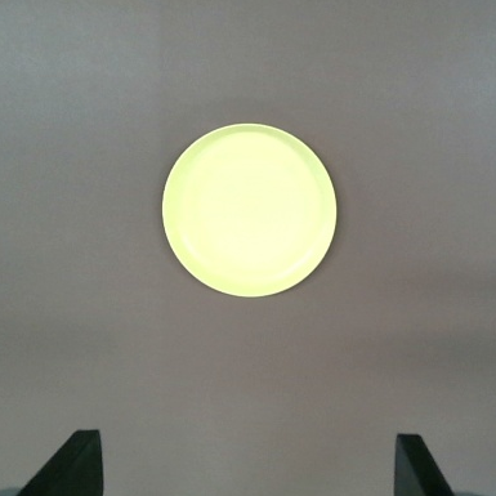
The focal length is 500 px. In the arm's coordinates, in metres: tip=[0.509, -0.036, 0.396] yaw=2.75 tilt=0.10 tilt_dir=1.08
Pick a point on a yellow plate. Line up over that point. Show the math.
Yellow plate: pixel (250, 210)
Where the gripper would land: (276, 243)
Offset right in the image ≈ -0.028 m
Offset up in the image ≈ 0.036 m
Image right, in the arm's axes = (cos(yaw), sin(yaw)) = (cos(2.75), sin(2.75)) = (-0.924, 0.382)
Image up, in the arm's axes = (-sin(yaw), cos(yaw)) = (-0.382, -0.924)
Move = offset right · image right + offset up · image up = -0.028 · (-0.924, 0.382) + 0.036 · (-0.382, -0.924) = (0.012, -0.044) m
Target = tip + move = (0.509, -0.036) + (0.012, -0.044) = (0.521, -0.080) m
Length of the move = √(0.012² + (-0.044)²) = 0.046 m
Lined up before moving (within 0.02 m)? 0.046 ≥ 0.02, so no
